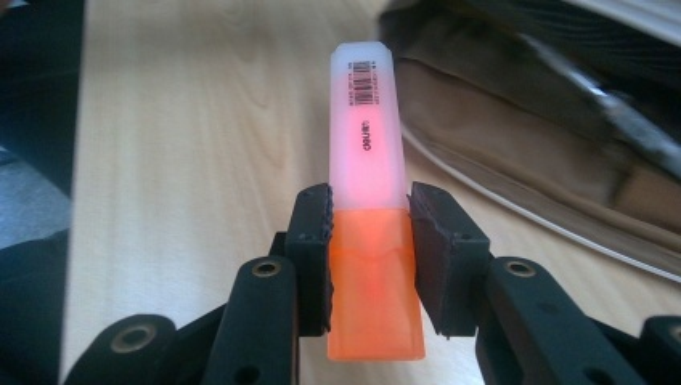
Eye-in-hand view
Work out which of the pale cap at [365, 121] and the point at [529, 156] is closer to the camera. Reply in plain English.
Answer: In the comparison between the pale cap at [365, 121] and the point at [529, 156], the closer to the camera is the pale cap at [365, 121].
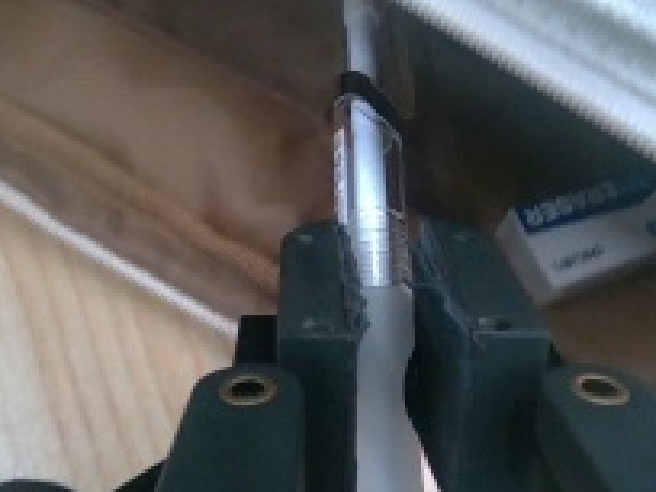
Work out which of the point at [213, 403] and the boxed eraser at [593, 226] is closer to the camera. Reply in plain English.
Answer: In the comparison between the point at [213, 403] and the boxed eraser at [593, 226], the closer to the camera is the point at [213, 403].
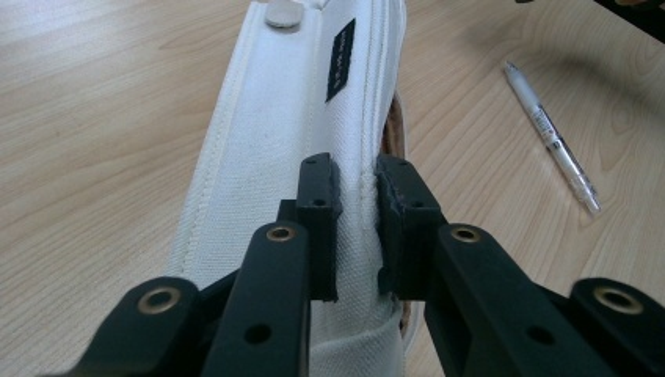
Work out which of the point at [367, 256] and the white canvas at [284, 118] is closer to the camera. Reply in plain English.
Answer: In the comparison between the point at [367, 256] and the white canvas at [284, 118], the closer to the camera is the point at [367, 256].
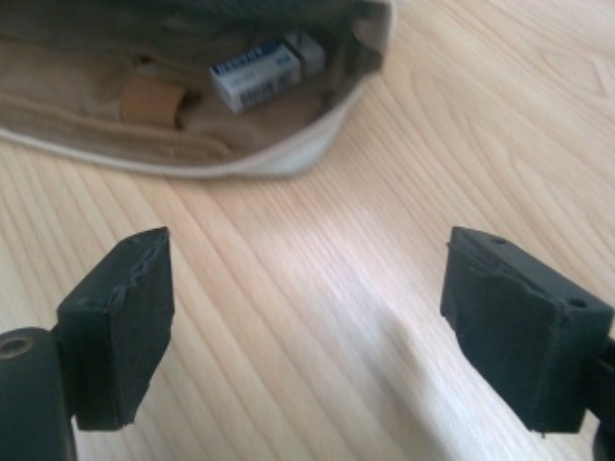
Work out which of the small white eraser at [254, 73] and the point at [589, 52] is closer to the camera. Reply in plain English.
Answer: In the comparison between the small white eraser at [254, 73] and the point at [589, 52], the closer to the camera is the small white eraser at [254, 73].
